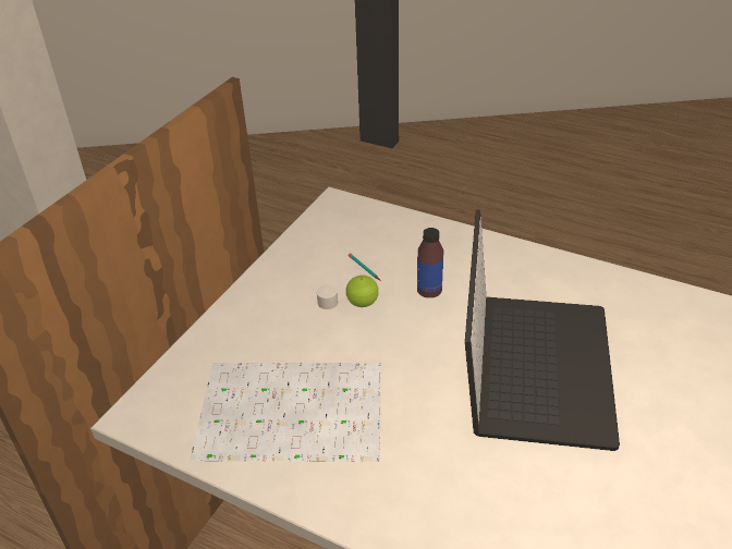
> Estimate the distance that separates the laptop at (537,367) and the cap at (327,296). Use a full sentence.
The actual distance between the laptop at (537,367) and the cap at (327,296) is close to 0.40 m.
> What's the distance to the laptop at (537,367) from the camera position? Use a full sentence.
The camera's distance to the laptop at (537,367) comes out to 1.33 m.
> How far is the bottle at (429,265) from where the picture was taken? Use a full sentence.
The bottle at (429,265) appears at a camera distance of 1.44 m.
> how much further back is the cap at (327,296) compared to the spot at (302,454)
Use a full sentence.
The cap at (327,296) sits deeper in the scene than the spot at (302,454), by 0.24 m.
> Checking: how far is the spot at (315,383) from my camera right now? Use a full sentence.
The scene depth at the spot at (315,383) is 1.34 m.
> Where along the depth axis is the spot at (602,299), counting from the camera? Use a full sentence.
The depth of the spot at (602,299) is 1.48 m.
